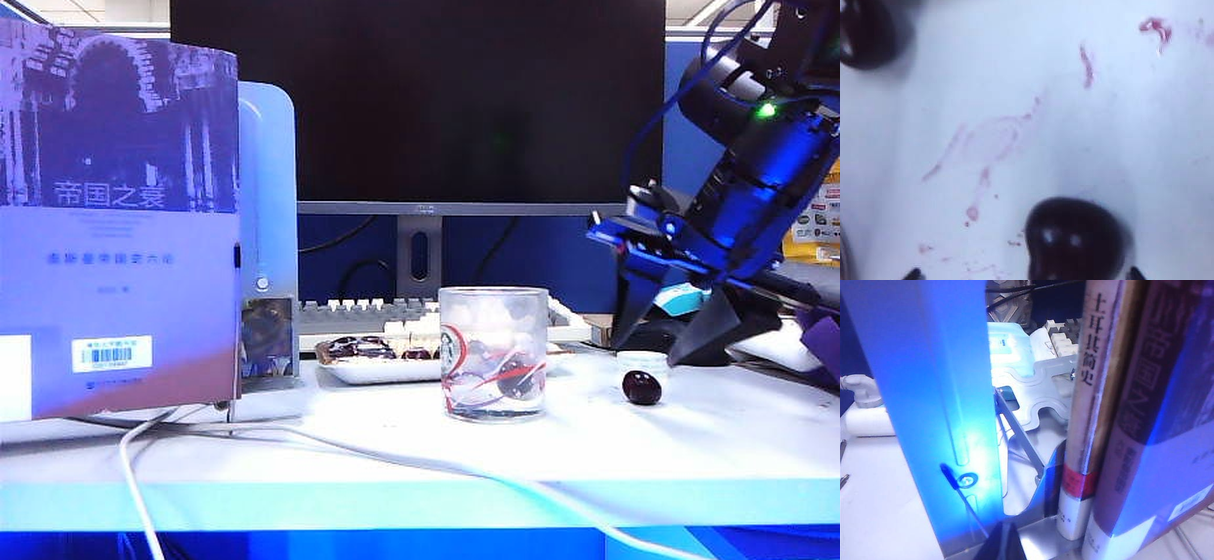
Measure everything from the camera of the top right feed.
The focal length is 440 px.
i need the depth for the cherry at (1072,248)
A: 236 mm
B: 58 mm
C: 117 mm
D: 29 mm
C
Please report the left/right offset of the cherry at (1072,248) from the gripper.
Right: 10 mm.
